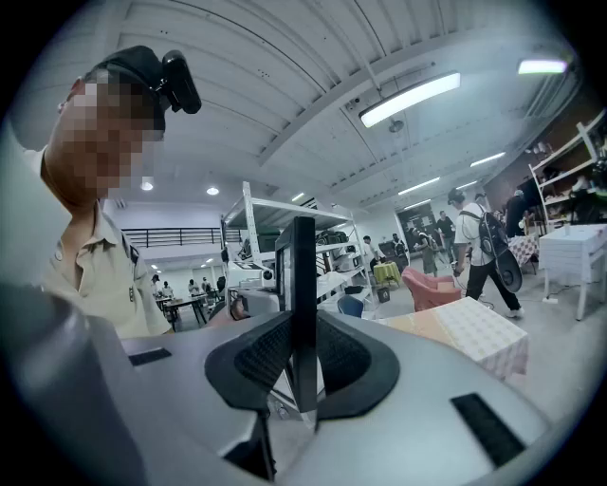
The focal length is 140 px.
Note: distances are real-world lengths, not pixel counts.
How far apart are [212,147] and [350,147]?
2072 millimetres

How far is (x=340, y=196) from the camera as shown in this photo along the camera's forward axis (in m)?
3.90

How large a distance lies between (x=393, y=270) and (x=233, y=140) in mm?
4303

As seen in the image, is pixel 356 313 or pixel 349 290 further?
pixel 349 290

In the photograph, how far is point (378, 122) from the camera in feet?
5.13

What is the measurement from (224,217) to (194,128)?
110.8 centimetres

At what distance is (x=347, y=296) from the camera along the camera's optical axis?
1670mm

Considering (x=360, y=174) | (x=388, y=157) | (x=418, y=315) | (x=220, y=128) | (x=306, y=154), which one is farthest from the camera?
(x=360, y=174)

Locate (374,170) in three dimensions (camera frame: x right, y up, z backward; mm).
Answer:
(1457, 1506, -2669)

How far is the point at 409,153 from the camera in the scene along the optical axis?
2.17m

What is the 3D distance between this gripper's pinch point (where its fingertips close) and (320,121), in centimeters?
209.8

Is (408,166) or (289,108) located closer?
(289,108)

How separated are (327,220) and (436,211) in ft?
19.04

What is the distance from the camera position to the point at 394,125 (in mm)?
1209

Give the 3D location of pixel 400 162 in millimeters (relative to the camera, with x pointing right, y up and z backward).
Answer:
(1901, 1570, -2324)

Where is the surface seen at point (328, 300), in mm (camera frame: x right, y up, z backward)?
(402, -1008, -2329)

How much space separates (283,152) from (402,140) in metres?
2.15

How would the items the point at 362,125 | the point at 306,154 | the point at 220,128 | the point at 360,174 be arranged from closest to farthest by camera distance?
the point at 220,128 → the point at 362,125 → the point at 306,154 → the point at 360,174

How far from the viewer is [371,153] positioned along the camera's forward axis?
2.29 metres

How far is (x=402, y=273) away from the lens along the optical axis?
1.78 metres

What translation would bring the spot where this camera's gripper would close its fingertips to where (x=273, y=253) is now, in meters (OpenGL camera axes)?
(-0.231, -0.040, -0.953)

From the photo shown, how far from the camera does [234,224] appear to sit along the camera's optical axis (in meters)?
1.39

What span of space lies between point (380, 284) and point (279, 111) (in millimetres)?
4477

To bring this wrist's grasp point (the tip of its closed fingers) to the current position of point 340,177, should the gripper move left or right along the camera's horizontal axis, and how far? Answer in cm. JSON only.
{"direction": "right", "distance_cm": 80.1}

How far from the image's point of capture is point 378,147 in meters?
2.13

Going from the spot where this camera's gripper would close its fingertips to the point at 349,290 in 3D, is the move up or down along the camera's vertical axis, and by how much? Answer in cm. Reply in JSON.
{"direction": "down", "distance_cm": 78.9}

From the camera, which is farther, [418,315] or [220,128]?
[220,128]
